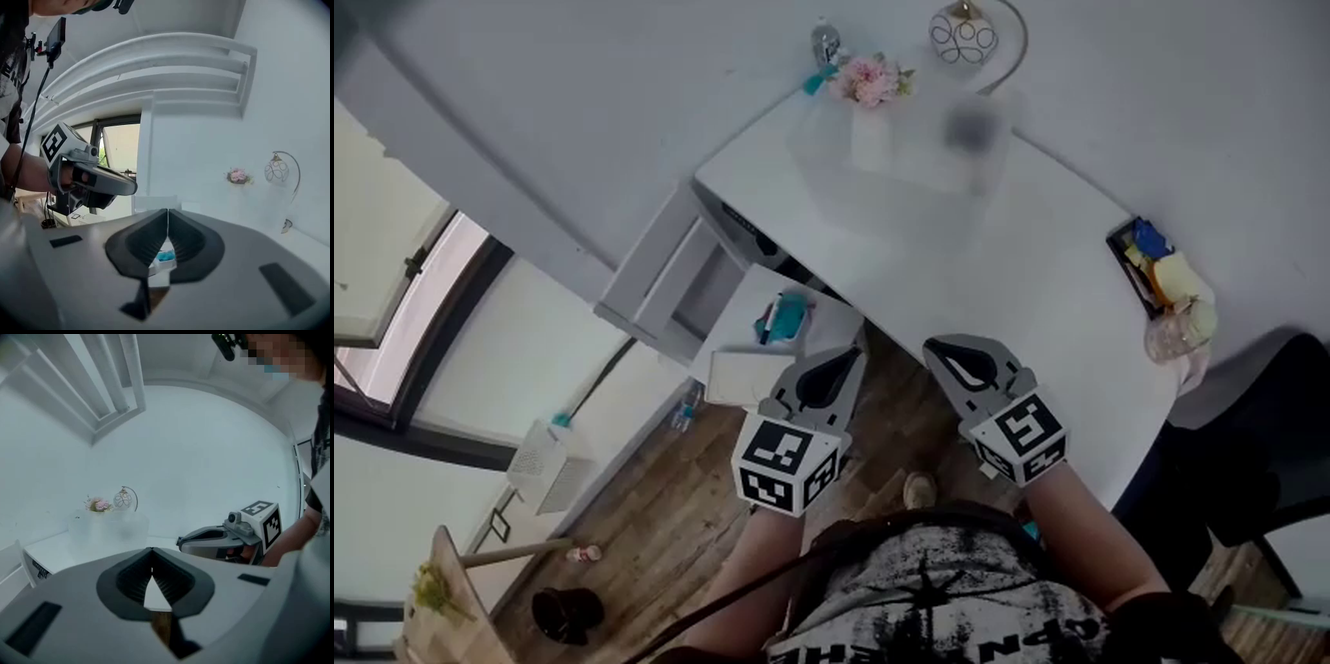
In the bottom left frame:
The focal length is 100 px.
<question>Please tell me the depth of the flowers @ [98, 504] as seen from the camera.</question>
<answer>40.0cm</answer>
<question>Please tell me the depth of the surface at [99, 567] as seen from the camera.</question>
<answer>5.4cm</answer>
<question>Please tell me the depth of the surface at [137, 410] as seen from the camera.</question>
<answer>78.0cm</answer>
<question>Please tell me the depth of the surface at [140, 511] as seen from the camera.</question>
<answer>79.7cm</answer>
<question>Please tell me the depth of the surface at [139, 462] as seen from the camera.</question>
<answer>78.9cm</answer>
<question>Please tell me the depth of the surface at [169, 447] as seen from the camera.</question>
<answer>80.6cm</answer>
